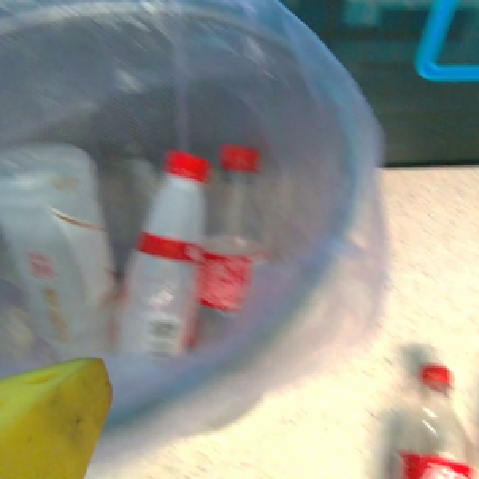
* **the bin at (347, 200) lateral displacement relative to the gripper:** Right: 1.9 cm
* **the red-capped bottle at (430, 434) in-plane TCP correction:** Right: 11.3 cm and down: 23.0 cm
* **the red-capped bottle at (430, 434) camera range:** 33.4 cm
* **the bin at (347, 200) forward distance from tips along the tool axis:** 8.2 cm
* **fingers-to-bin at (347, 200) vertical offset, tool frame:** Up: 1.5 cm
